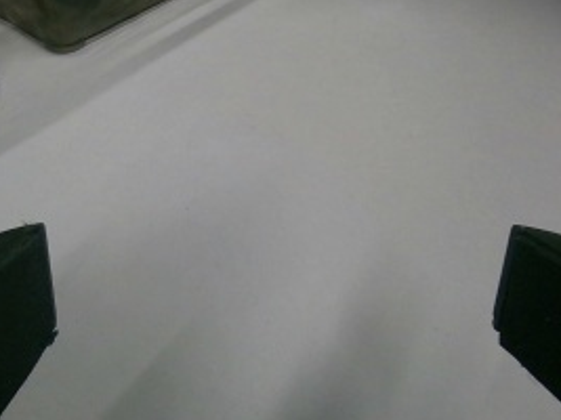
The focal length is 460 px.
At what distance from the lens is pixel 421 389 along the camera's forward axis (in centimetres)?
13.5

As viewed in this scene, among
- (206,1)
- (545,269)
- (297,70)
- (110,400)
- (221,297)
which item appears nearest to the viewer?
(545,269)

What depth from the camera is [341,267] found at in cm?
15.6

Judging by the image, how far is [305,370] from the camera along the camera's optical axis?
0.132 metres

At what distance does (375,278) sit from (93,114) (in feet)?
0.418

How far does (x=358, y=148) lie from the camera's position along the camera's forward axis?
19.6cm

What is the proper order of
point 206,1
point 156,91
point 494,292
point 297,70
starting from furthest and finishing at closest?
point 206,1
point 297,70
point 156,91
point 494,292

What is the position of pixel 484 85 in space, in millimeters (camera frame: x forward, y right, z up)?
(243, 103, 64)

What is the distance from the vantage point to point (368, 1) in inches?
11.07

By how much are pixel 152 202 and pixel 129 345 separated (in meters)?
0.053

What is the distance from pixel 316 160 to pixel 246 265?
2.32 inches

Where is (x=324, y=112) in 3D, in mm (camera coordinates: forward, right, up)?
(207, 19, 44)

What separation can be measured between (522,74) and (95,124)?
0.724 feet

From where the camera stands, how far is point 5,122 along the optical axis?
16.9cm

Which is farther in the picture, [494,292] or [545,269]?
[494,292]

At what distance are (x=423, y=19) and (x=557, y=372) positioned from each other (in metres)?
0.245

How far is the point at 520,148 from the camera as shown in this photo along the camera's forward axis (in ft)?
0.707

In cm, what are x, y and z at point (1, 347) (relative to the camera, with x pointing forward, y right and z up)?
(6.5, -4.3, -2.1)

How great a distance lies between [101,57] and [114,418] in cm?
16.0

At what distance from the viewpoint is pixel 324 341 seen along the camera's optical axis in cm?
13.9

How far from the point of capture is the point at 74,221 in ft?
0.484

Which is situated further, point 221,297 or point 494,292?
point 494,292

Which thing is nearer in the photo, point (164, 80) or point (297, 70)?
point (164, 80)
